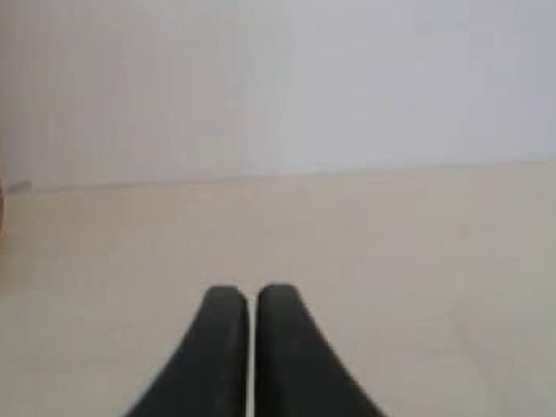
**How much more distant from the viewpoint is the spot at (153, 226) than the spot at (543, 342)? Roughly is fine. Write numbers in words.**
One hundred fifty-five millimetres.

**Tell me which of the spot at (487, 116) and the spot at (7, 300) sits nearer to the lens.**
The spot at (7, 300).

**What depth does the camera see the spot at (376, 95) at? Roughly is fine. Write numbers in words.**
Six hundred seventy millimetres.

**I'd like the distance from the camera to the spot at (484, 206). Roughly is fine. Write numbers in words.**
Six hundred forty-seven millimetres.

